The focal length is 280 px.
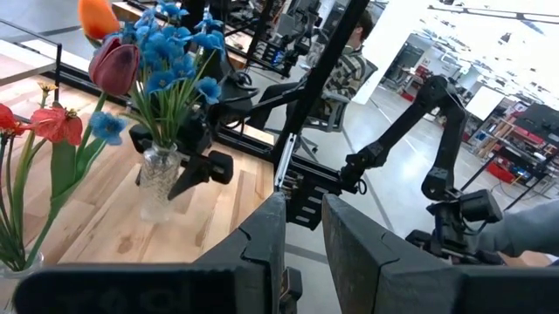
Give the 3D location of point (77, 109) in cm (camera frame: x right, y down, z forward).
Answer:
(-46.9, -11.5, 64.4)

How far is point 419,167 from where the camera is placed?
434.0cm

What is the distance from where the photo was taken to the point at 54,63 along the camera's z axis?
48.9 cm

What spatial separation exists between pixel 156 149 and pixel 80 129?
0.214m

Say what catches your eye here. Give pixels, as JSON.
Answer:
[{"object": "dark pink bud", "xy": [114, 66]}]

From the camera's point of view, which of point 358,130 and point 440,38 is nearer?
point 358,130

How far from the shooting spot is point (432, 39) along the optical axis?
5.123m

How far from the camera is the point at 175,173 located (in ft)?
1.476

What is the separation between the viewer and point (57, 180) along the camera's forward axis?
0.815ft

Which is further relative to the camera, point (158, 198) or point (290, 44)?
point (290, 44)

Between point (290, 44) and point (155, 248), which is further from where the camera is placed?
point (290, 44)

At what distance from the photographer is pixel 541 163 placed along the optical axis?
12.996ft

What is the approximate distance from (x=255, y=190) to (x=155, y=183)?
29.1 centimetres

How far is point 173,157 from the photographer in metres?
0.439

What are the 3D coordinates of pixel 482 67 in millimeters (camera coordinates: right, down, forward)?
(3518, -1607, 4893)

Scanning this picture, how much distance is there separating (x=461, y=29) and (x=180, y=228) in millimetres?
5966

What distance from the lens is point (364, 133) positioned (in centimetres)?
463.3

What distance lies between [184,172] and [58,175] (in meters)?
0.208
